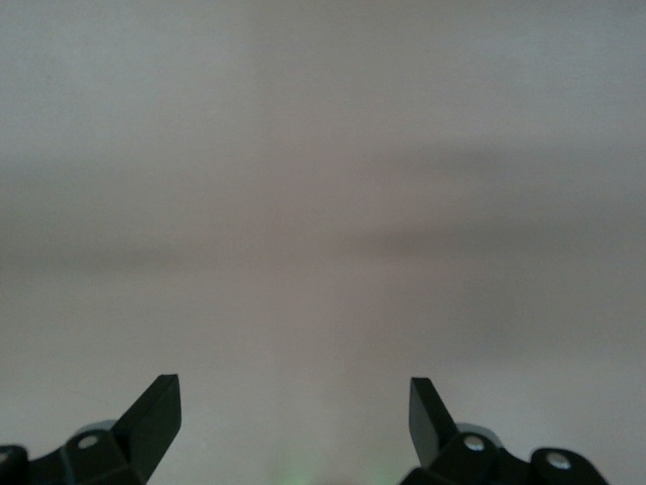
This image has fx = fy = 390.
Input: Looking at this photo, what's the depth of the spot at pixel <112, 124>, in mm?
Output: I'd estimate 432 mm.
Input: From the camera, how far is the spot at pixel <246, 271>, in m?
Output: The camera is 0.504 m from the spot at pixel <246, 271>.
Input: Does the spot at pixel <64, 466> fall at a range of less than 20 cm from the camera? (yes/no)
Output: Yes.
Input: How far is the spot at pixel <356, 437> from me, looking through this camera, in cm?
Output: Approximately 62.0 cm.
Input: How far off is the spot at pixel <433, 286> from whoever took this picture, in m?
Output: It's 0.523 m away.
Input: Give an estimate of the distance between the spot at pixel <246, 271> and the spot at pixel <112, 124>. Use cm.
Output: roughly 22.8 cm
